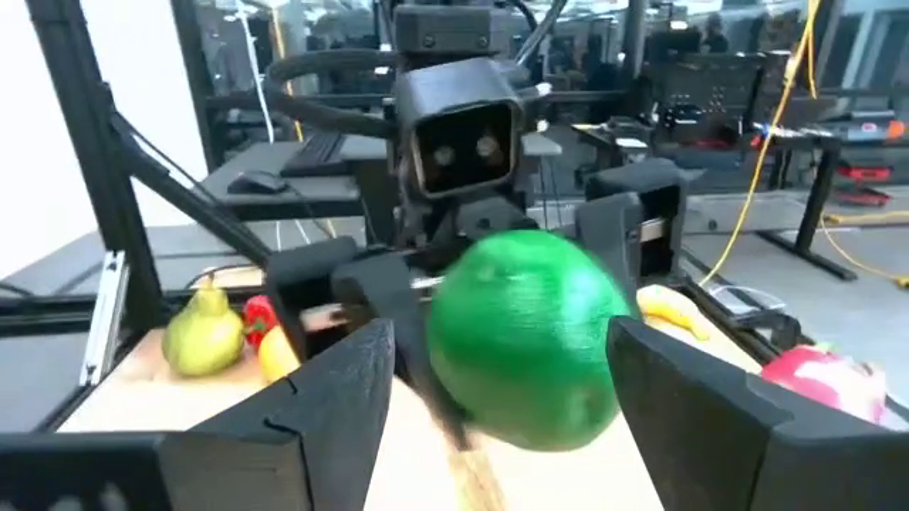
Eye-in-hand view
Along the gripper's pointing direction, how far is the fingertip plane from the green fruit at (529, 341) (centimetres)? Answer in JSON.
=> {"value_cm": 2.2}
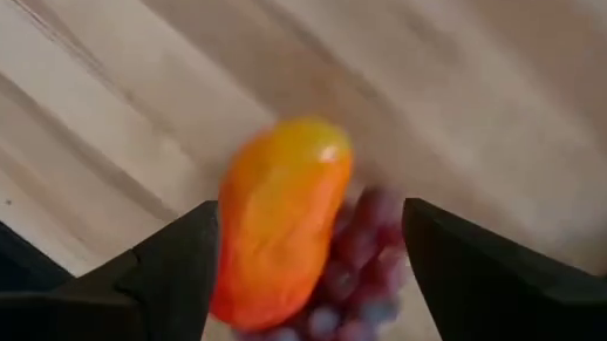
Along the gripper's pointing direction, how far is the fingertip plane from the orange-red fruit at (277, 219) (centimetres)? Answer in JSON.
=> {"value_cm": 3.5}
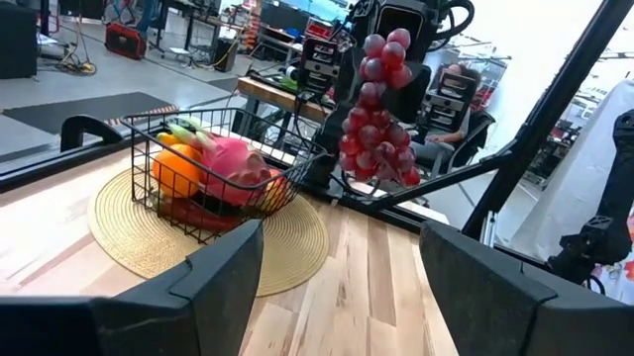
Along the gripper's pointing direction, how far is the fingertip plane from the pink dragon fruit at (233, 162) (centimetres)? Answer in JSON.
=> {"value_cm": 31.5}
